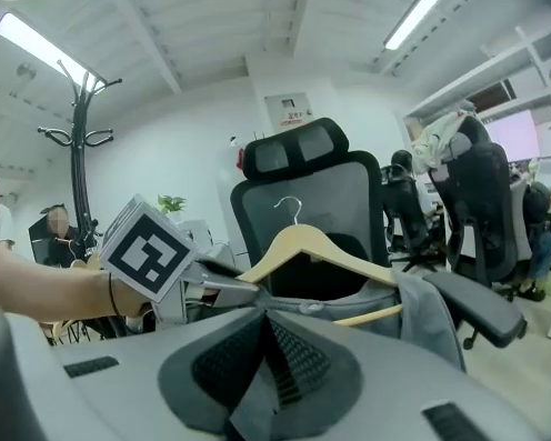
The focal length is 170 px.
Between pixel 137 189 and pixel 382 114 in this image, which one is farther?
pixel 382 114

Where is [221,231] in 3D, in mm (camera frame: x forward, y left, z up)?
(1733, 580, -118)

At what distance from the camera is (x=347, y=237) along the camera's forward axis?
48.8cm

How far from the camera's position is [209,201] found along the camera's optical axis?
1712 mm

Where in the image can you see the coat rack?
(77, 183)

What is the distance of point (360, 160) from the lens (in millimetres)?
486

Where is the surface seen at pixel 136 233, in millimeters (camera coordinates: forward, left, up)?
(105, 108, -10)

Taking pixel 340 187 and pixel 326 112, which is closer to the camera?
pixel 340 187

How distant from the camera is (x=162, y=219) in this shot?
0.387 ft

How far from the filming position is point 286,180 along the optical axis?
58.8 cm

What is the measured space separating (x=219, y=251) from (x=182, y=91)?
2.020 m

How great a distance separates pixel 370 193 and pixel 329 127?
0.249m

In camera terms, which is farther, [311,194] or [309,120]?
[309,120]

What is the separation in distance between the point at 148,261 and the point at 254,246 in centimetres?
48.0

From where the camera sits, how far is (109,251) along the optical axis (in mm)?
92

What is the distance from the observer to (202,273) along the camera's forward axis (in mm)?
168

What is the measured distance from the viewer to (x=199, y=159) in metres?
1.677

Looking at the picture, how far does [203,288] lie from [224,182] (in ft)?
3.757
